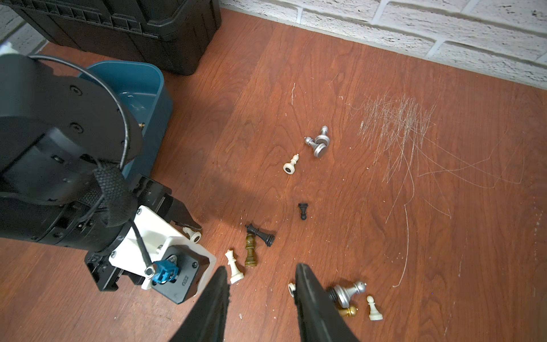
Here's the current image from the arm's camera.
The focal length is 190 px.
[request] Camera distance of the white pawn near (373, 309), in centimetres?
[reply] Close to 24.9 centimetres.
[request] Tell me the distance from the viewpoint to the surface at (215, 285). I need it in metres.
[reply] That's 0.079 metres.
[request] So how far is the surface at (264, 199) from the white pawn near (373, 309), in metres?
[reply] approx 0.199 metres
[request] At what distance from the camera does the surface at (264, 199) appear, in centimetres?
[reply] Roughly 31.4 centimetres.
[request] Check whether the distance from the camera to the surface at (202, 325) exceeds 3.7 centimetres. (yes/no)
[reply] Yes
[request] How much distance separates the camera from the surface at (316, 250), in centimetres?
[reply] Roughly 28.5 centimetres.
